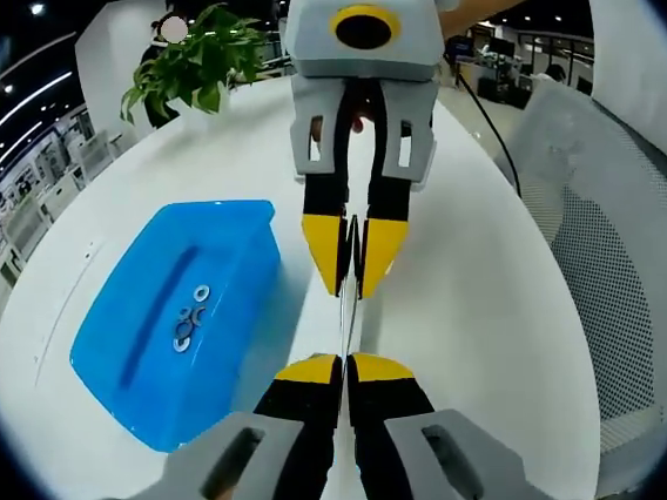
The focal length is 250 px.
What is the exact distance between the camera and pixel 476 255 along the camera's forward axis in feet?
0.585

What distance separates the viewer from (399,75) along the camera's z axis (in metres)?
0.103

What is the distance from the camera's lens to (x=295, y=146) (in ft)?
0.414

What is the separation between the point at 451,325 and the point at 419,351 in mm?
28

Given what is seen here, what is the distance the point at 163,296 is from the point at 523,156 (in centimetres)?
44.9

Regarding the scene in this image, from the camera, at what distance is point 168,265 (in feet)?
0.623

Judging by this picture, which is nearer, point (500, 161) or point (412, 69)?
point (412, 69)

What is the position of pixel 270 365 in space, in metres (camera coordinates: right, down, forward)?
(-0.039, 0.071, 0.137)

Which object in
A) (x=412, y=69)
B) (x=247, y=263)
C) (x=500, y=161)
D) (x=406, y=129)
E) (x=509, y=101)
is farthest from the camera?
(x=509, y=101)

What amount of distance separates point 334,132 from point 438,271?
4.81 inches

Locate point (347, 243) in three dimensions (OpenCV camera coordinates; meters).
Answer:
(0.007, -0.004, 0.135)

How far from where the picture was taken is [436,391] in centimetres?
11.4

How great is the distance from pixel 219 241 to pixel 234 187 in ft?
0.405

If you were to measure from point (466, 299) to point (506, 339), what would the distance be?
0.042 metres

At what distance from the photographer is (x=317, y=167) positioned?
125 mm

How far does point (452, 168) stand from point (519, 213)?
0.347 feet

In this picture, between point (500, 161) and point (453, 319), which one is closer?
point (453, 319)

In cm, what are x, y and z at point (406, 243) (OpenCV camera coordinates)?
(6.0, -0.5, 19.6)

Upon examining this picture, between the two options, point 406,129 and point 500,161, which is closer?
point 406,129

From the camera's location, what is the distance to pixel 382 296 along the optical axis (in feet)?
0.540

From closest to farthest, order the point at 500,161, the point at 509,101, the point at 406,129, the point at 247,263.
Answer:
1. the point at 406,129
2. the point at 247,263
3. the point at 500,161
4. the point at 509,101

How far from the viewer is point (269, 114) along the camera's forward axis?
55.6cm

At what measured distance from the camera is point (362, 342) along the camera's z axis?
0.143 meters
